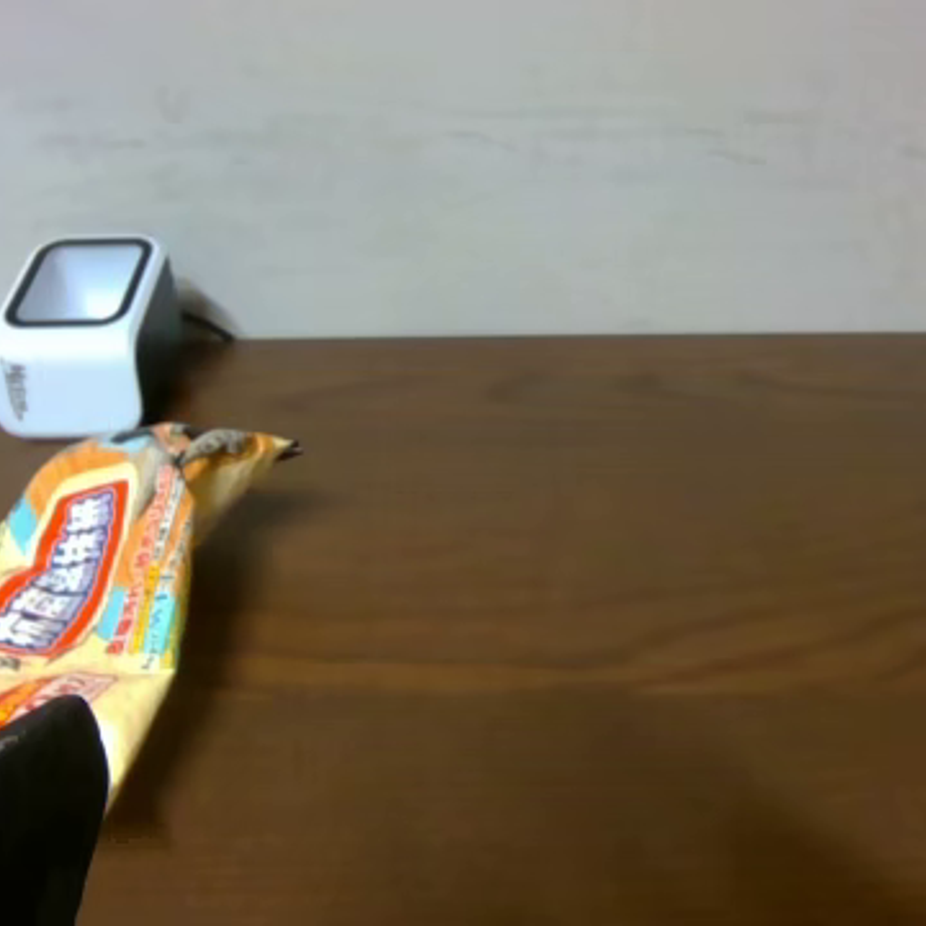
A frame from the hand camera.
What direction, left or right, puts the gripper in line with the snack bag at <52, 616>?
left
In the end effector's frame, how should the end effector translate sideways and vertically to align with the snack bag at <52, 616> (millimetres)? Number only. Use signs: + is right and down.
[-171, 109]
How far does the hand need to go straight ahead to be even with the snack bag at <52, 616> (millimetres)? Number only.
182
